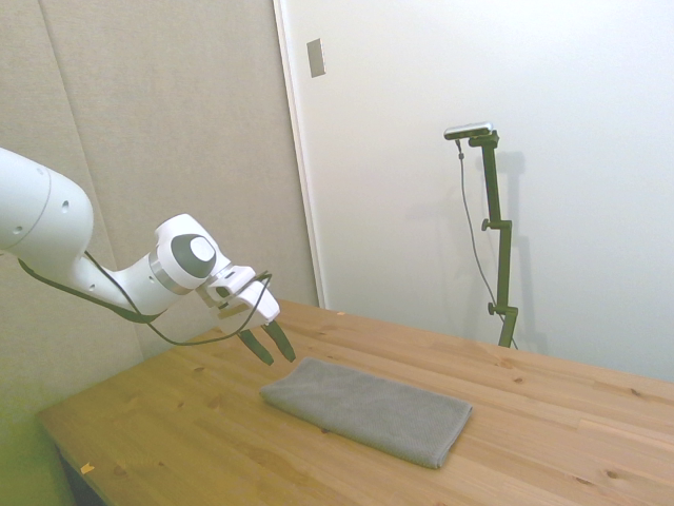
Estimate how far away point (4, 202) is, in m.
0.441
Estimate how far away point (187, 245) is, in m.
0.689
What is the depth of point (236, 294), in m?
0.749
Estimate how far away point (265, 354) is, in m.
0.878
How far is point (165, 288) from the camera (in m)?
0.685
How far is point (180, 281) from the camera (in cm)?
68.4
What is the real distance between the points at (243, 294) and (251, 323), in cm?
8.0
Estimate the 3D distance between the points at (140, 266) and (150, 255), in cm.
2.3
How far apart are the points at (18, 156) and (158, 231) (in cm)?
29.9
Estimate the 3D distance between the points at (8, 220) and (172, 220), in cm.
31.3
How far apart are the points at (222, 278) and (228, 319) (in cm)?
11.6
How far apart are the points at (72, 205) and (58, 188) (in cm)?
2.3
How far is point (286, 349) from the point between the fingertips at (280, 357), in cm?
5.3
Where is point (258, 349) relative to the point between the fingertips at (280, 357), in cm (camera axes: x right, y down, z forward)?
-4.9, -1.3, 1.9
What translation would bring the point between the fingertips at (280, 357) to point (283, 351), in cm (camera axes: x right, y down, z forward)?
1.3, -2.4, -4.8
